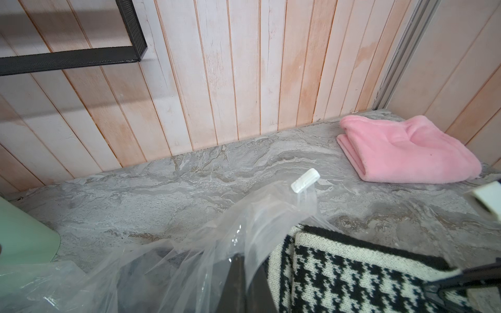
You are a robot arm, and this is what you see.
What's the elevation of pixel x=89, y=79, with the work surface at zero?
About 7.7 in
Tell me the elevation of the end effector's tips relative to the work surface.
About 8.4 in
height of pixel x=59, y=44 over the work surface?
About 10.1 in
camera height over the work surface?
About 12.4 in
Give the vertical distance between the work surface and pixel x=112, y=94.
About 6.4 in
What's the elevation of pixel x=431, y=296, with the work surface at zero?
About 3.6 in
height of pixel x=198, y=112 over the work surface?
About 3.5 in
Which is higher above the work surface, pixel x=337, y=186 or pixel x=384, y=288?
Pixel x=384, y=288
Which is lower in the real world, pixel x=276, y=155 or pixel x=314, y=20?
Pixel x=276, y=155
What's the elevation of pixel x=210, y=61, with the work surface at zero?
About 7.8 in
